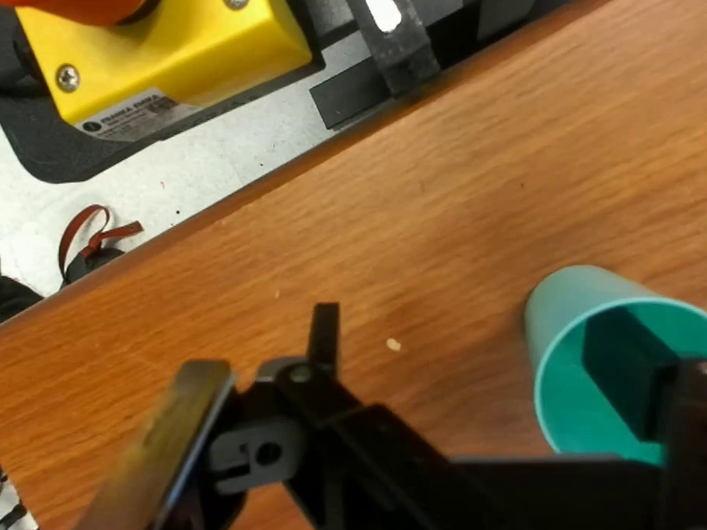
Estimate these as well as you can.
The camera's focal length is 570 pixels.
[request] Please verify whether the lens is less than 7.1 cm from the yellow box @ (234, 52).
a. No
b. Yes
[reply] a. No
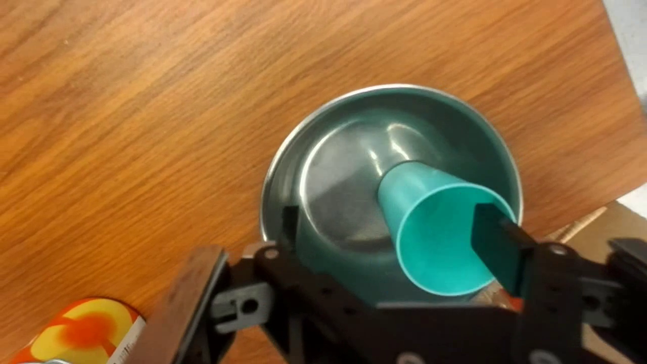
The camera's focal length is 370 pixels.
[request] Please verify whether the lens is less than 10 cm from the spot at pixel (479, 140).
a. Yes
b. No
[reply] b. No
